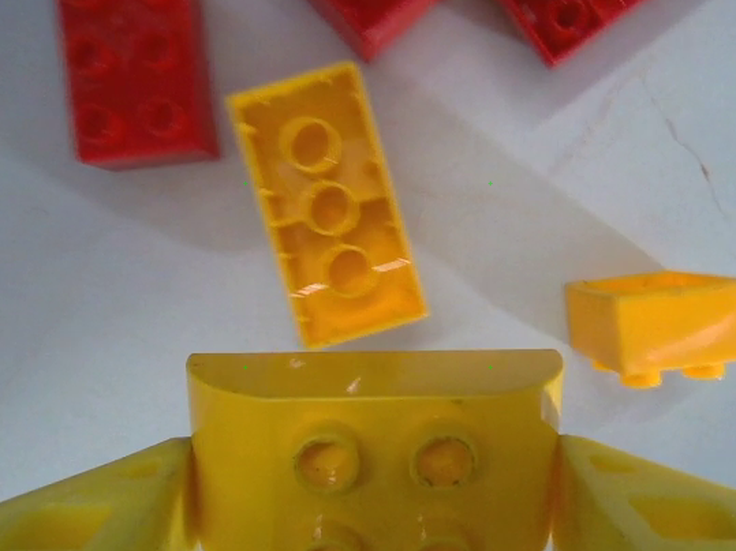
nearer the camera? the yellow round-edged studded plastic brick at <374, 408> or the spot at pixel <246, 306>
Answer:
The yellow round-edged studded plastic brick at <374, 408>.
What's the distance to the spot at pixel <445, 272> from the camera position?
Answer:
15.2 centimeters.
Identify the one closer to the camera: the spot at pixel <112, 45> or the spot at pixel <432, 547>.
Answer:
The spot at pixel <432, 547>.
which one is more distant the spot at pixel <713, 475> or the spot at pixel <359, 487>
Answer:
The spot at pixel <713, 475>.
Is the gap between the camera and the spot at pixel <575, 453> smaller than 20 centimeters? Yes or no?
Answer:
Yes.
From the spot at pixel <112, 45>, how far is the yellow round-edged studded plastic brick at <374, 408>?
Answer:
11.0 centimeters.
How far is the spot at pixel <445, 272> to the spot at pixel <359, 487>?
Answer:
8.5 centimeters.
